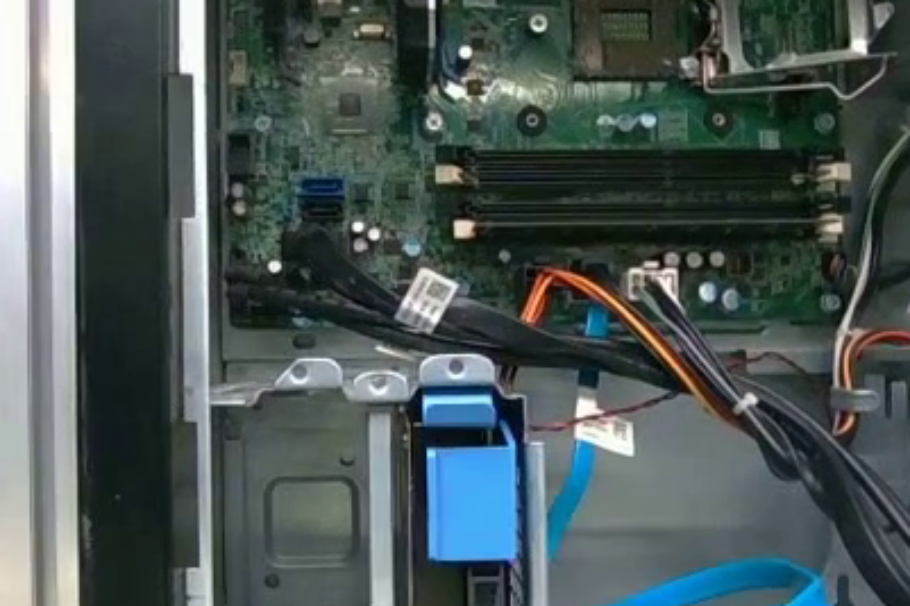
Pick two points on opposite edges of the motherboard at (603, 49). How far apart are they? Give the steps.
Real size ≈ 23.8 cm
Edge pixels: (228, 49), (845, 49)
Apparent size = 845 - 228 = 617 px
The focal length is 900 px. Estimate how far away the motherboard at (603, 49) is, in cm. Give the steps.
Distance from the camera = focal length × real size / apparent size = 900 × 23.8 / 617 = 34.7 cm
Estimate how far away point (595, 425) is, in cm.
30.4
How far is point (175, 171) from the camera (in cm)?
19.6
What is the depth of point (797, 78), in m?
0.349
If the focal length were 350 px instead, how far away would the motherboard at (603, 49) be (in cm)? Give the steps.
Distance from the camera = focal length × real size / apparent size = 350 × 23.8 / 617 = 13.5 cm
